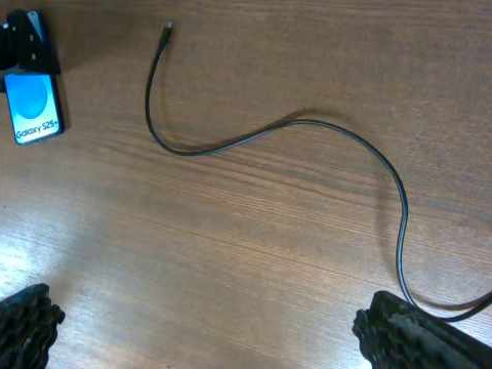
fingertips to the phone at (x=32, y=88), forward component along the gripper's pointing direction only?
348 millimeters
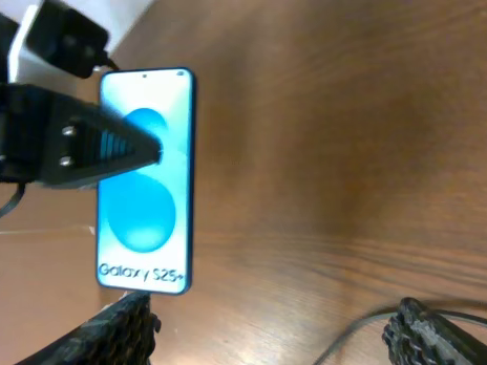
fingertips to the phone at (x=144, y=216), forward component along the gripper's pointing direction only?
137 millimeters
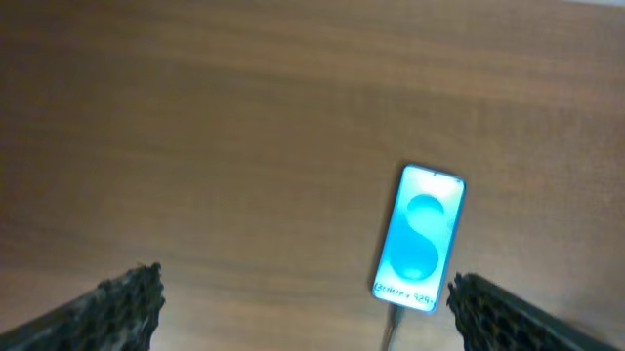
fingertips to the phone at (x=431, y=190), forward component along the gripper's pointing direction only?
244 millimeters
